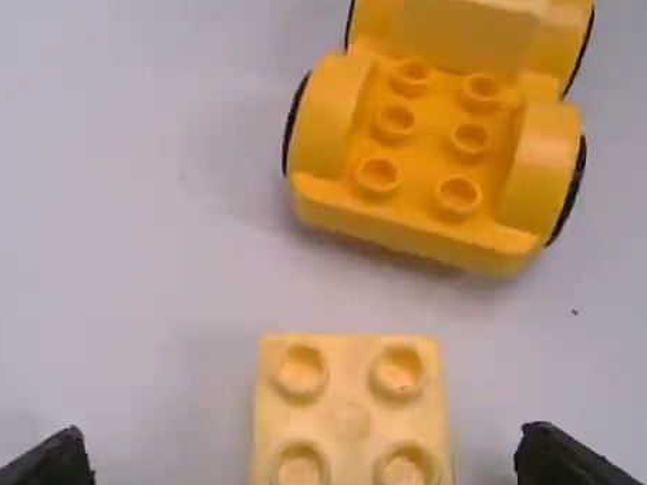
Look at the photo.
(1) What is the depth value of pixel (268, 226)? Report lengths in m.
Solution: roughly 0.135 meters
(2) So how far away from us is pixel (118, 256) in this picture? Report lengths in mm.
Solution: roughly 129 millimeters
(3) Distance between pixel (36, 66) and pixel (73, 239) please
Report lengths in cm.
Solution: roughly 6.7 centimeters
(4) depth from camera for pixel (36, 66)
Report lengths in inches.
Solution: roughly 6.4 inches
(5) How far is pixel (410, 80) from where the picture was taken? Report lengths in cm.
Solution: roughly 12.8 centimeters
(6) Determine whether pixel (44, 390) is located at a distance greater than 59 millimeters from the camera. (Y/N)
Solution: Y
